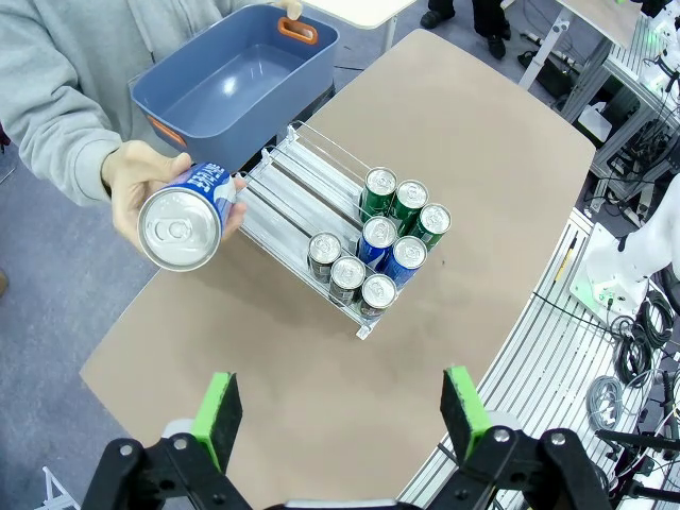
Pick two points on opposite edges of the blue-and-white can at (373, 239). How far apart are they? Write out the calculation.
True size ≈ 4.6 cm
Edges: (362, 232), (388, 249)
Size in pixels = √((388 - 362)² + (249 - 232)²) = 31 px
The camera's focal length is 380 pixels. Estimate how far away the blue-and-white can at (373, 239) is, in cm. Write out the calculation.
Distance = focal length · true size / size in pixels = 380 · 4.6 / 31 = 56.4 cm
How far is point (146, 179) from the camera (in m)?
0.335
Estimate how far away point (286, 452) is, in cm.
58.7
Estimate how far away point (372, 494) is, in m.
0.570
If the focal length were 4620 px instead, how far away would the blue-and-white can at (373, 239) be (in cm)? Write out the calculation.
Distance = focal length · true size / size in pixels = 4620 · 4.6 / 31 = 685.5 cm
